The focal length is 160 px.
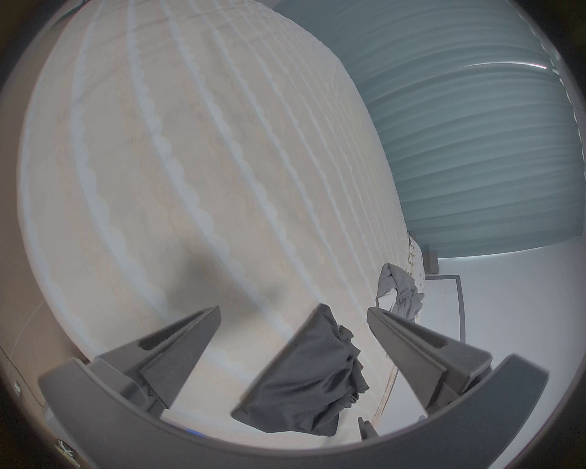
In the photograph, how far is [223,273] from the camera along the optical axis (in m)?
0.149

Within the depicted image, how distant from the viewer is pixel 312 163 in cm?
27.5

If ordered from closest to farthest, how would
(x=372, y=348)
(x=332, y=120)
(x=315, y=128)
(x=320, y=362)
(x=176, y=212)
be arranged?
(x=176, y=212) < (x=320, y=362) < (x=315, y=128) < (x=332, y=120) < (x=372, y=348)

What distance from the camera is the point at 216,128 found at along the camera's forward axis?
0.155 metres

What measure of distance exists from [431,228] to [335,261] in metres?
1.649

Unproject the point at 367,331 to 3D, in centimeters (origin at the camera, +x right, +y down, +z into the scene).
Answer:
(22.0, 28.2, 38.9)

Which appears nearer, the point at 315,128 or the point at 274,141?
the point at 274,141

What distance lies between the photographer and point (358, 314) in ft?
1.147

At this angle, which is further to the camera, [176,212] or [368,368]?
[368,368]

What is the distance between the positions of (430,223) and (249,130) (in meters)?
1.765

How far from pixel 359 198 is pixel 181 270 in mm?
430

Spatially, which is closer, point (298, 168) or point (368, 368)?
point (298, 168)

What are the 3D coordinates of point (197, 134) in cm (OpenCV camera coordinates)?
(-10.3, -10.8, 13.8)

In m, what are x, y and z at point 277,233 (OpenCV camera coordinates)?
(-0.018, -0.001, 0.204)

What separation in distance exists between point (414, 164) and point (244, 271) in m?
1.576

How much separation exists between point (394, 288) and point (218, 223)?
564 millimetres

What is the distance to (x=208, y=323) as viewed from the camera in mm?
77

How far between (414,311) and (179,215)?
26.04 inches

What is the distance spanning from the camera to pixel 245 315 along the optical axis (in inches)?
6.28

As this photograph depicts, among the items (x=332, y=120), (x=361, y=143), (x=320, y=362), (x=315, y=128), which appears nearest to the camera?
(x=320, y=362)

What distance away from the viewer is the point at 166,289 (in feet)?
0.361

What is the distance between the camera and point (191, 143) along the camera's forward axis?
135mm

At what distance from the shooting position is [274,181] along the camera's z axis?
0.209 meters
